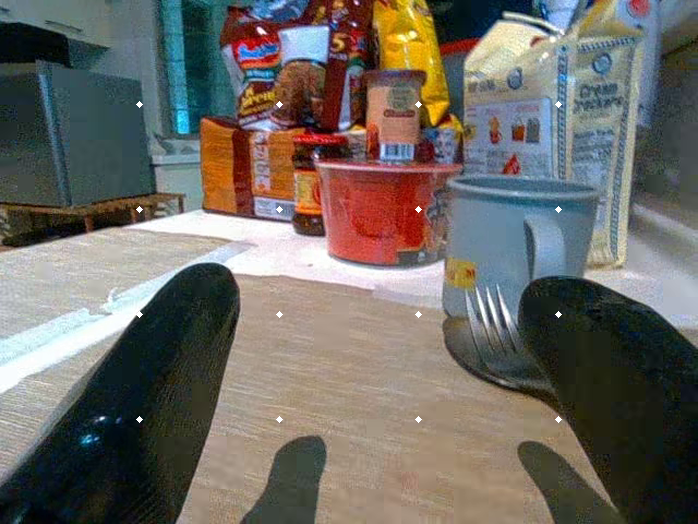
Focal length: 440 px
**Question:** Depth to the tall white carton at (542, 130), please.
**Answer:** 33.8 centimeters

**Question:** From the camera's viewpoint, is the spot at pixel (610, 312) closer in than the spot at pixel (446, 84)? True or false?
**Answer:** true

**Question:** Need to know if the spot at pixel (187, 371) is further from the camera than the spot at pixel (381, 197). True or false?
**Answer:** false

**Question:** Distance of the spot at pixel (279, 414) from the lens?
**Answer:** 16.7 centimeters

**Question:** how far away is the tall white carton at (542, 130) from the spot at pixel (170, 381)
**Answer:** 34.5 centimeters

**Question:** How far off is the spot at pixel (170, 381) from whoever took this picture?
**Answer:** 6.3 centimeters

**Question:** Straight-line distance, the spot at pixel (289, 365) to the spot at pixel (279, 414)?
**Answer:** 3.8 centimeters

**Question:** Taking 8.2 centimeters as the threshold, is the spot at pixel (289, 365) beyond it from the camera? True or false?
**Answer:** true

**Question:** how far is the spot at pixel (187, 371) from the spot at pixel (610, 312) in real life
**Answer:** 7.1 centimeters

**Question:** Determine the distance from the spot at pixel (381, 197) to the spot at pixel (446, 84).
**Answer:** 21.1 centimeters

